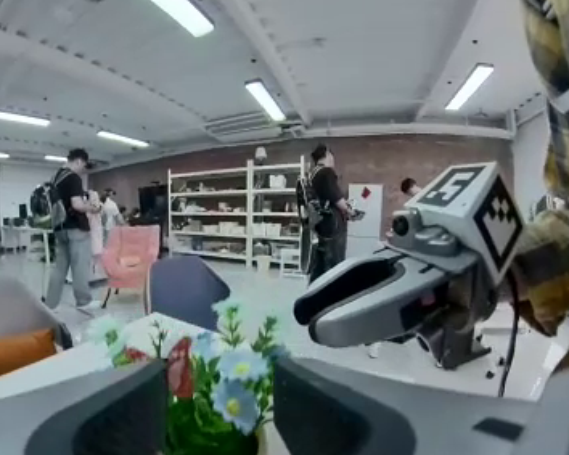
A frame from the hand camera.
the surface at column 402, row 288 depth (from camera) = 150 mm.
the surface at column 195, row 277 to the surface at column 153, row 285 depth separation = 204 mm.
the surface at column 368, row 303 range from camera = 142 mm.
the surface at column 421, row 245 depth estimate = 194 mm.
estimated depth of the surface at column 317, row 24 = 2501 mm.
